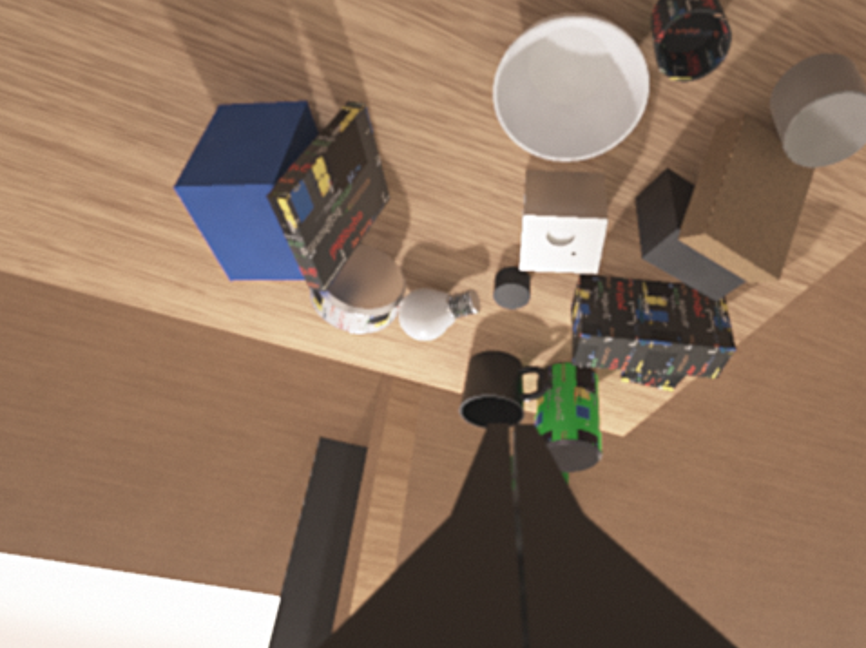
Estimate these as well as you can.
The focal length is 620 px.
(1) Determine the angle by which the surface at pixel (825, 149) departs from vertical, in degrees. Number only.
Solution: 90
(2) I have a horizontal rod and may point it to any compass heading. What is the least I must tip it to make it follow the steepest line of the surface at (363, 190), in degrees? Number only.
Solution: 73
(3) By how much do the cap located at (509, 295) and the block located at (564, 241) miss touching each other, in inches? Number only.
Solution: 2.1
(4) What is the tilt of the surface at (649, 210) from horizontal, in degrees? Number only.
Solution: 90
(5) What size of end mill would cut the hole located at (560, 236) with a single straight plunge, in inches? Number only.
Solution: 0.9
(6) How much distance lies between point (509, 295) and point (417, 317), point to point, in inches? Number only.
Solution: 3.6
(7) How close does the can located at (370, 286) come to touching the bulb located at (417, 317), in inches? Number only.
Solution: 0.4
